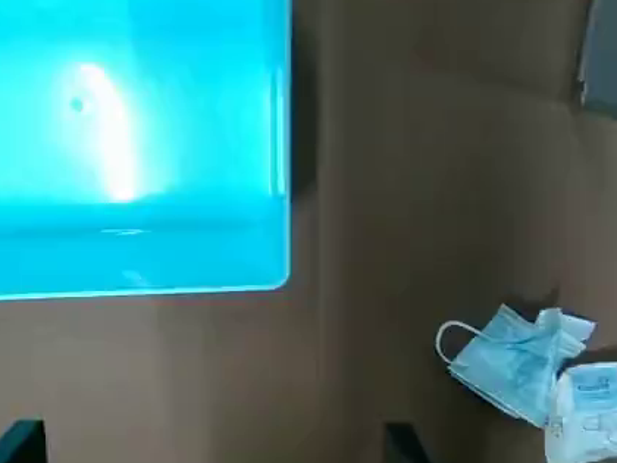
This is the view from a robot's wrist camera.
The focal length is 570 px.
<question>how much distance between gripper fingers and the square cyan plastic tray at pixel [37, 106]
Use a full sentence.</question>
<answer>The gap from the gripper tips to the square cyan plastic tray at pixel [37, 106] is around 15.0 in.</answer>
